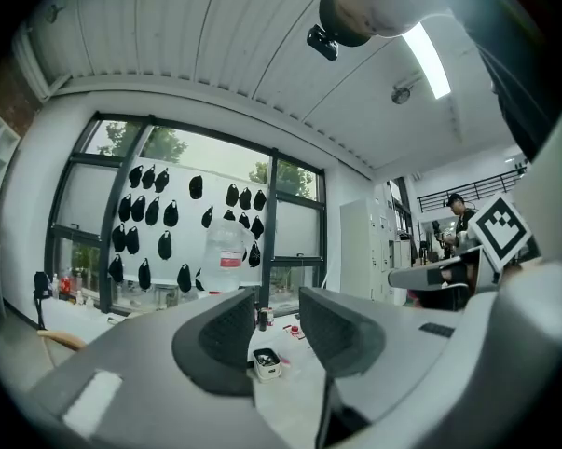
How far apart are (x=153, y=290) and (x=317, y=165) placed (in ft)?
9.00

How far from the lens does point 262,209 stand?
1677mm

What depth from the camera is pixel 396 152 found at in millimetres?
1942

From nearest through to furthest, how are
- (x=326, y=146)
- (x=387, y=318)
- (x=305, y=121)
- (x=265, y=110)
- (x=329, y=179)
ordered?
(x=387, y=318) < (x=265, y=110) < (x=305, y=121) < (x=326, y=146) < (x=329, y=179)

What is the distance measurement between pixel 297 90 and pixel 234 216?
5.314 feet

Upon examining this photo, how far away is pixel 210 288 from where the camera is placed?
2.591 feet

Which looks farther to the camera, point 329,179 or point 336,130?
point 329,179

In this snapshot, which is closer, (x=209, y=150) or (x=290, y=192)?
(x=209, y=150)

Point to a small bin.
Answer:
[267,361]

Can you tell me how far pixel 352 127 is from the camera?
5.388 ft

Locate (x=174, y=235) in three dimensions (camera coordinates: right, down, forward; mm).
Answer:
(-1041, 111, 1179)

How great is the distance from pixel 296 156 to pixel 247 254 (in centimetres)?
159.2

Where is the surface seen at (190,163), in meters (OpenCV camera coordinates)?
(-1.015, -0.686, 1.335)

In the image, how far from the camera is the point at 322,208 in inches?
82.82

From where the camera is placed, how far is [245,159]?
5.520 ft

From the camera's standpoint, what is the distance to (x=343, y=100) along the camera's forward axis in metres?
1.26

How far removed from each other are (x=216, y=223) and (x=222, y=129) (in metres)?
1.36

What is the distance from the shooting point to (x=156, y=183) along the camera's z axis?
1118mm

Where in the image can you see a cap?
[455,198]
